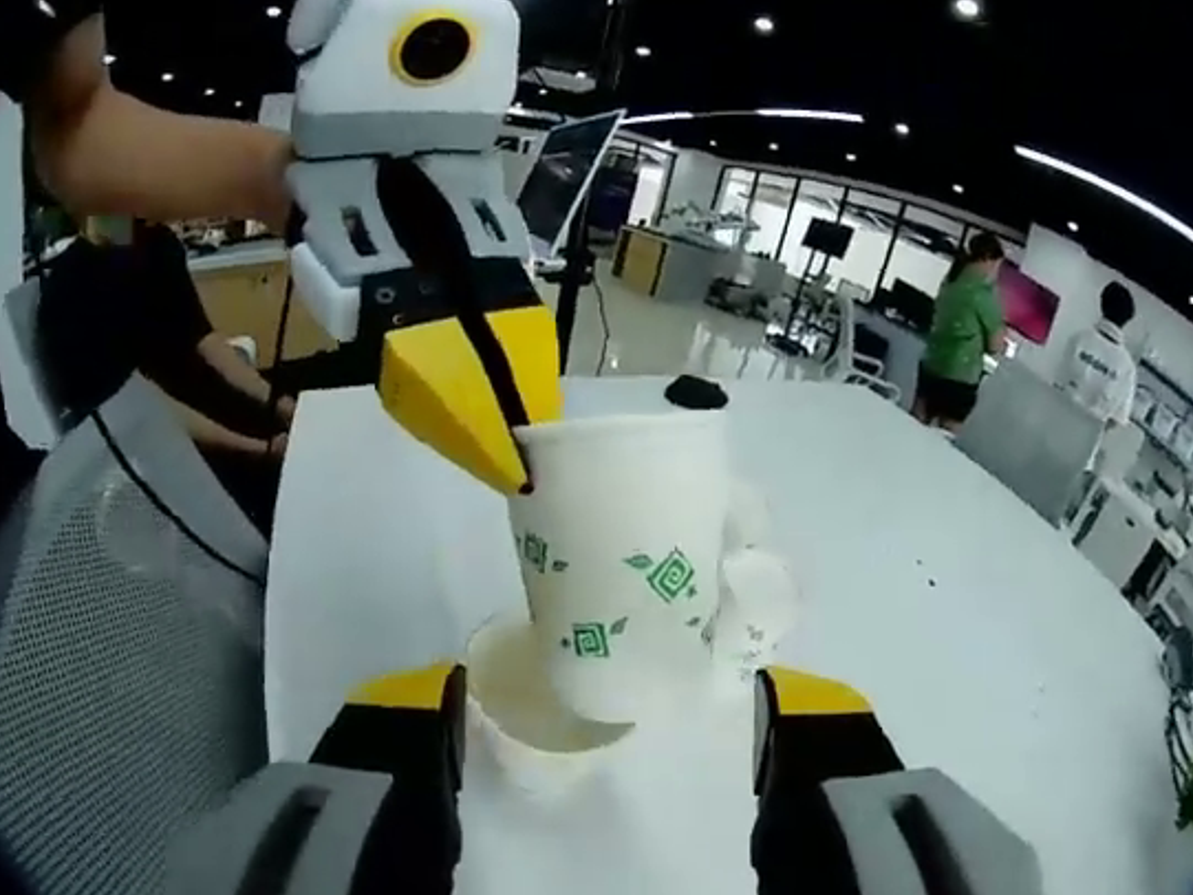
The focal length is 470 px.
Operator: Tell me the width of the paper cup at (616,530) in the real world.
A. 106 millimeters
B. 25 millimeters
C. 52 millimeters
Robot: C
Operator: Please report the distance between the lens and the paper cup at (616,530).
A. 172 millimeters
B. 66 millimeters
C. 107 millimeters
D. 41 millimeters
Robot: C
